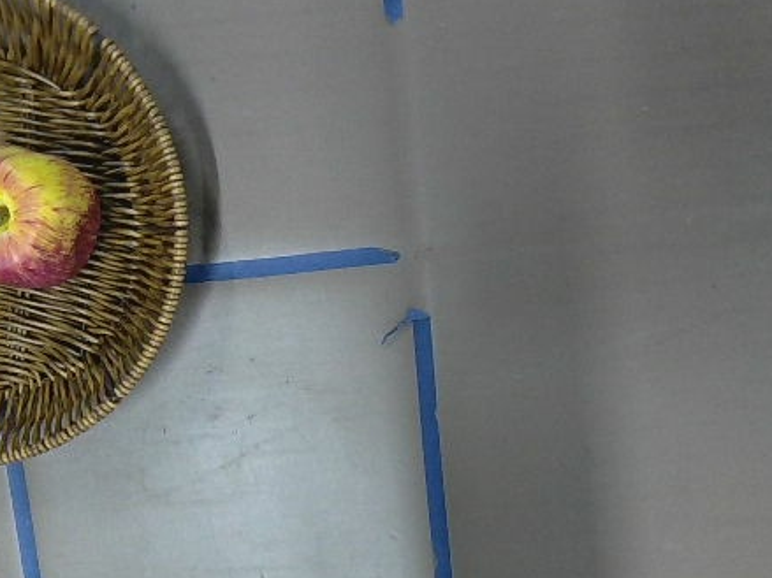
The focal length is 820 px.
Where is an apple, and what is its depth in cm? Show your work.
Location: (14, 209)
Edges: (0, 282), (31, 151)
Apparent size = √((31 - 0)² + (282 - 151)²) = 135 px
Physical size ≈ 6.3 cm
Distance from the camera = focal length × physical size / apparent size = 820 × 6.3 / 135 = 38.3 cm
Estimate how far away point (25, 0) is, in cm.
39.1
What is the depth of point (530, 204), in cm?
43.6
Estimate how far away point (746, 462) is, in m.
0.457
